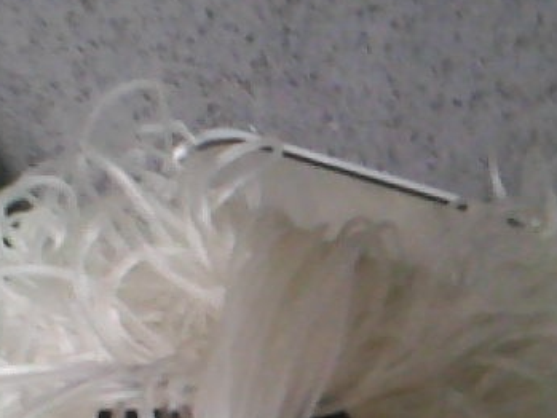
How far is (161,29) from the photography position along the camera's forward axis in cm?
27.9

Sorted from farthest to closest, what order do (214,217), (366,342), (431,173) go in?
(431,173)
(214,217)
(366,342)

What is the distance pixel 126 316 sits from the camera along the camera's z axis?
0.435 feet

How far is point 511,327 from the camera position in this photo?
158mm

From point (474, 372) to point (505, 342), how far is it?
1.5cm

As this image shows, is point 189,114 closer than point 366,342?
No

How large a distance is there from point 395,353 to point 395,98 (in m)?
0.153

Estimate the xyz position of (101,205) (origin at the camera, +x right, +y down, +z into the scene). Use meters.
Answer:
(-0.036, -0.001, 0.157)

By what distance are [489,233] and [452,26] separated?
0.084 m

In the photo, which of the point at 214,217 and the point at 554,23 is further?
the point at 554,23

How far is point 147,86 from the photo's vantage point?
0.893ft

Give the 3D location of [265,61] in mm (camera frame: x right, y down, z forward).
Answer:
(-5, -50, 273)

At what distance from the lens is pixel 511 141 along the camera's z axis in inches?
10.20

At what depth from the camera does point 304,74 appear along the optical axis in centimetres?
27.1

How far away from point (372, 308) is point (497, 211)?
12.9cm

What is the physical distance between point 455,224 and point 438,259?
34mm

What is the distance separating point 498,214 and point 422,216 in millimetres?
23

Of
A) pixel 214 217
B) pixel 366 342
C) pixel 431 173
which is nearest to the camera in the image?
pixel 366 342

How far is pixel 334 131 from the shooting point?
263 millimetres

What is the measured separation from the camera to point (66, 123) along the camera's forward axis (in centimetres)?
26.9

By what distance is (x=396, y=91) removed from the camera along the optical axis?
0.876 ft

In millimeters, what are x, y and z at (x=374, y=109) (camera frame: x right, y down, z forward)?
(31, -33, 265)

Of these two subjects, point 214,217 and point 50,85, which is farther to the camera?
point 50,85
